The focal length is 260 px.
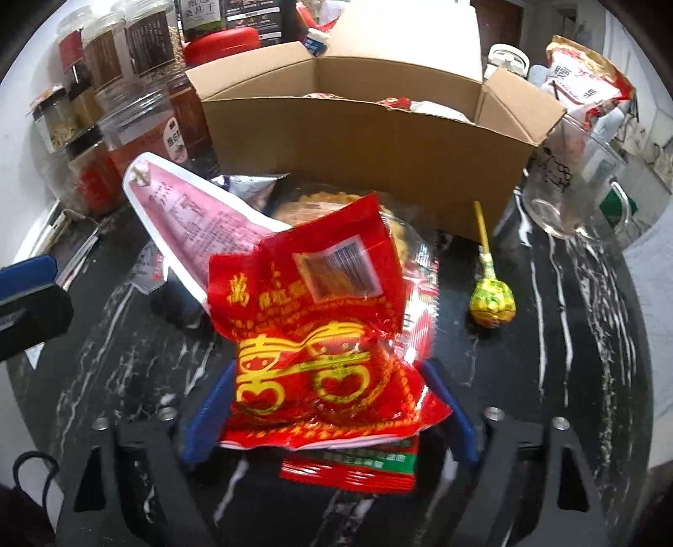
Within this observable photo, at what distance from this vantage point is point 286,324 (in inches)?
4.13

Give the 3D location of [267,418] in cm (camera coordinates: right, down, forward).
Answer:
(-2.4, 5.0, 8.8)

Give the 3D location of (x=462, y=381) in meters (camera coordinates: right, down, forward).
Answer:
(0.069, 0.050, 0.118)

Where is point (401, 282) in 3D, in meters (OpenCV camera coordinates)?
(0.026, -0.002, 0.092)

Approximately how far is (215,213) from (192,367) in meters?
0.084

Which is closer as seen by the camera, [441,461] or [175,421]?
[175,421]

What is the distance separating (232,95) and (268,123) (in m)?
0.081

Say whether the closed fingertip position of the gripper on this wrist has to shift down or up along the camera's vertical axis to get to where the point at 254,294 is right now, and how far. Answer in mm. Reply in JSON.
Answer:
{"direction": "up", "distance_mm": 33}

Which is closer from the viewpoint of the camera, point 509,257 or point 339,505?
point 339,505

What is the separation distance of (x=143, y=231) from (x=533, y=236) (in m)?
0.357

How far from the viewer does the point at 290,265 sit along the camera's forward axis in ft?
0.320

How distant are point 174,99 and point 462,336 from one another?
13.75 inches

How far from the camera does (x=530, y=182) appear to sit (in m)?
0.179

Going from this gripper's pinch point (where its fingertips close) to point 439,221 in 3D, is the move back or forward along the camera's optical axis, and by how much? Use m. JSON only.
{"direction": "forward", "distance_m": 0.041}

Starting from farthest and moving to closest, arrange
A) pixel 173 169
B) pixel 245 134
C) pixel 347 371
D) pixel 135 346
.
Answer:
pixel 245 134, pixel 135 346, pixel 173 169, pixel 347 371

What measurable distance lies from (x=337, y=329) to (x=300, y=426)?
4.0 centimetres

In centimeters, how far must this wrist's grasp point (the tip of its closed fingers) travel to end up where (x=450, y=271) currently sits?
9.4

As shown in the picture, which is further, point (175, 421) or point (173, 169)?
point (173, 169)

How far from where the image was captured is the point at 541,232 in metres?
0.181

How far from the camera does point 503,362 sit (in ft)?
0.398

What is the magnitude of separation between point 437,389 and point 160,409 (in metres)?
0.142

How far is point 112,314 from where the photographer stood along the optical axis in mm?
143

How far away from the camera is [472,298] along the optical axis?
0.442 ft

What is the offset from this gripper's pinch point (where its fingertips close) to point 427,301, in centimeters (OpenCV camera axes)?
(5.1, -2.9, 0.3)

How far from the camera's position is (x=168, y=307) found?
0.481 feet

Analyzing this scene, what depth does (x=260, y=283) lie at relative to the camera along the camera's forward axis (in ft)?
0.348

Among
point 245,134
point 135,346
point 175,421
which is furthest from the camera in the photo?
point 245,134
